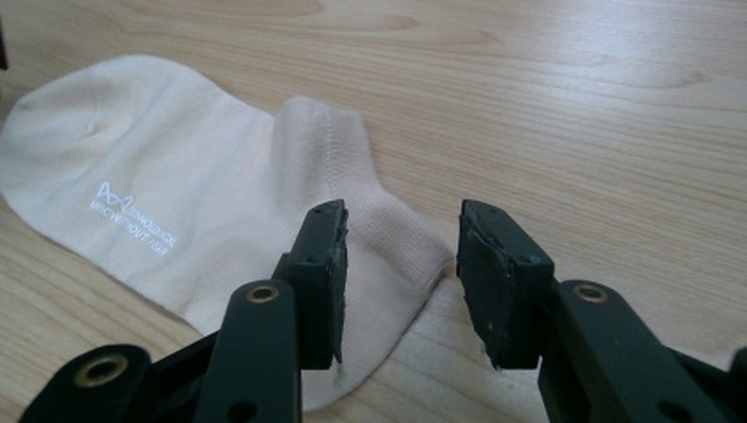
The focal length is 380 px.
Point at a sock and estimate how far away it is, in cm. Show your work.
Pixel: (166, 180)
Edge pixels: (154, 302), (286, 104)
Span in the image = √((286 − 154)² + (302 − 104)²) = 238 px
Physical span ≈ 8.6 cm
Depth = focal length × physical span / span in the image = 380 × 8.6 / 238 = 13.7 cm
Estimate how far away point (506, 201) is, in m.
0.130
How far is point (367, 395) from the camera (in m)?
0.106
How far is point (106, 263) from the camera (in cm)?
13.3
